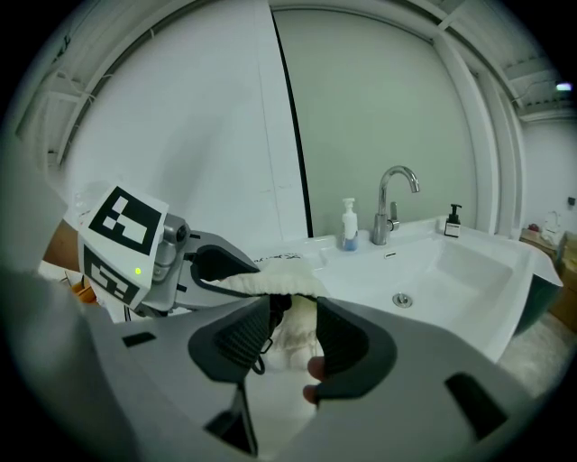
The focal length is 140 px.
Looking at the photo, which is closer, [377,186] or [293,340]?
[293,340]

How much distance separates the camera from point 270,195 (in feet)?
1.526

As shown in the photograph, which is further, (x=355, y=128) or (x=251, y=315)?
(x=355, y=128)

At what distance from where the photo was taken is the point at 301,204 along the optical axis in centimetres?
47.0

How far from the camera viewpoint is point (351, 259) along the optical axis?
400mm

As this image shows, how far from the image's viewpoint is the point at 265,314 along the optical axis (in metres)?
0.103

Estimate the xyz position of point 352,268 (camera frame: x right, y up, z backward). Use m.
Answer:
(0.191, -0.118, -0.397)

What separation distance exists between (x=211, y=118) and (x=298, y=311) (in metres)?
0.682

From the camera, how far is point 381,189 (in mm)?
391

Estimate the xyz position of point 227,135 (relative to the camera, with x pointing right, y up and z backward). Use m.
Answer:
(-0.233, 0.349, -0.415)

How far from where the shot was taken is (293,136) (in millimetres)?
413

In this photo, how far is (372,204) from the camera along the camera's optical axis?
621 millimetres

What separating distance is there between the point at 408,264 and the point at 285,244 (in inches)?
18.44

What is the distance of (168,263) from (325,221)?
2.011 ft

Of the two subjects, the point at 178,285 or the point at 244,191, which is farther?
the point at 244,191

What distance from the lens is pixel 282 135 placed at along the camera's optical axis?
0.413 m

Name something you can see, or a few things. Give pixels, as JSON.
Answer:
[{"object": "thin dark cord", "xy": [262, 367]}]

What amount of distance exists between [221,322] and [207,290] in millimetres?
77
